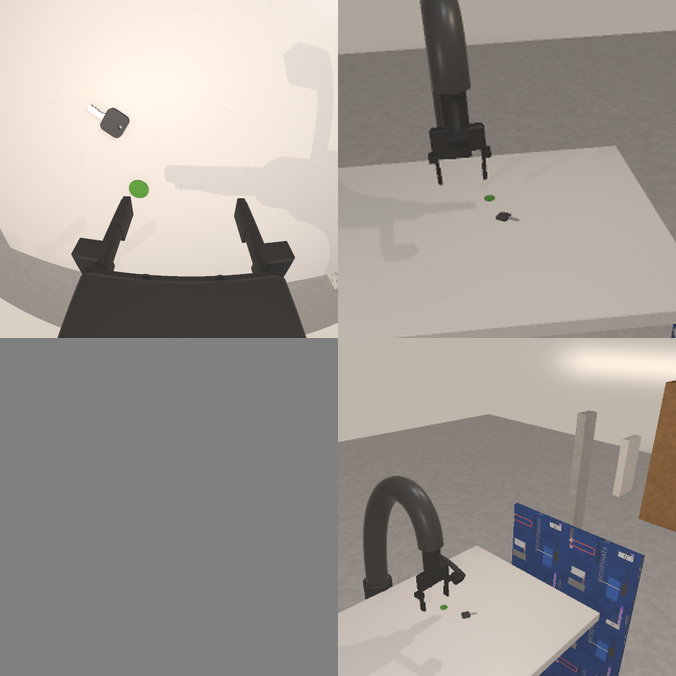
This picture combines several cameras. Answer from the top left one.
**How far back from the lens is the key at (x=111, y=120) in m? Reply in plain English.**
0.184m from the camera.

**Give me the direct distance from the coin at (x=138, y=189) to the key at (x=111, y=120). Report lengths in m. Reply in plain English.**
About 0.079m apart.

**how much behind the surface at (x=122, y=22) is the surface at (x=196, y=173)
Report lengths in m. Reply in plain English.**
The surface at (x=196, y=173) is farther by 0.058m.

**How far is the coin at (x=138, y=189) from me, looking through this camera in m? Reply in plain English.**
Roughly 0.216m from the viewpoint.

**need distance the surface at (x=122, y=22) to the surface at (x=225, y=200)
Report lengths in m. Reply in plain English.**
0.216m or so.

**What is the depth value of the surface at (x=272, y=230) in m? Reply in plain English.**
Roughly 0.230m from the viewpoint.

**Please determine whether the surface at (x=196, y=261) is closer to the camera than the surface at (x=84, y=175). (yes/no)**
no

